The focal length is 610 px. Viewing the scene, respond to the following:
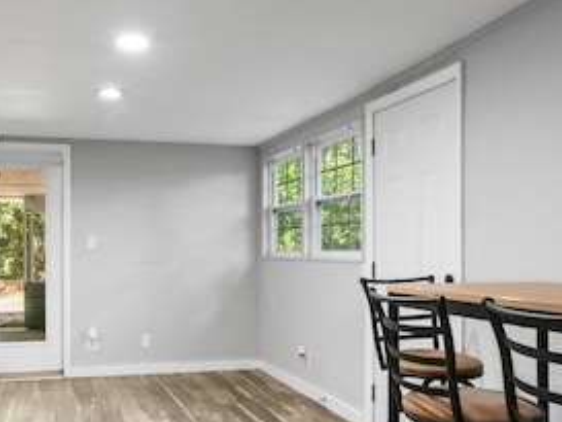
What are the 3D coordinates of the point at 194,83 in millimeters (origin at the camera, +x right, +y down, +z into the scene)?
(-563, -793, 3868)

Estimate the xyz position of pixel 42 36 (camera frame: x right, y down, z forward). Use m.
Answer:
(-1.17, -0.85, 2.90)

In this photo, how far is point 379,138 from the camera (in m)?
3.98

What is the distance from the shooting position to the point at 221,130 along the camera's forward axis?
535cm

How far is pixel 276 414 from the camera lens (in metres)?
4.29

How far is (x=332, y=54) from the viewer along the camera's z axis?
3415mm

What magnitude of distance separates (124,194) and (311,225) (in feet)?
6.00

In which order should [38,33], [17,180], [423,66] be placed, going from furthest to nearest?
1. [17,180]
2. [423,66]
3. [38,33]

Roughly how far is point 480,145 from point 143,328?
364 cm

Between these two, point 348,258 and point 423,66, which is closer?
point 423,66

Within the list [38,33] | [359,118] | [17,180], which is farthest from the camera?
[17,180]

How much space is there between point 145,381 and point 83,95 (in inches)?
103

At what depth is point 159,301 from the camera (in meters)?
5.70

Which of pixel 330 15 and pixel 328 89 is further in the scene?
pixel 328 89

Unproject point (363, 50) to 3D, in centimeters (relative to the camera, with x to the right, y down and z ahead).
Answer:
(40, -83, 338)

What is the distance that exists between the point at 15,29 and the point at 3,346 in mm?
3479

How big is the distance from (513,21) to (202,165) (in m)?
3.51

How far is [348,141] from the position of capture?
4564mm

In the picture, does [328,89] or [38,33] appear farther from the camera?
[328,89]

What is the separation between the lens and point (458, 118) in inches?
129

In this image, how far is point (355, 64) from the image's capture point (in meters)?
3.62

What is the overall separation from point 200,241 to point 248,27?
10.5ft

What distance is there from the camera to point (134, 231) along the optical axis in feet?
18.6
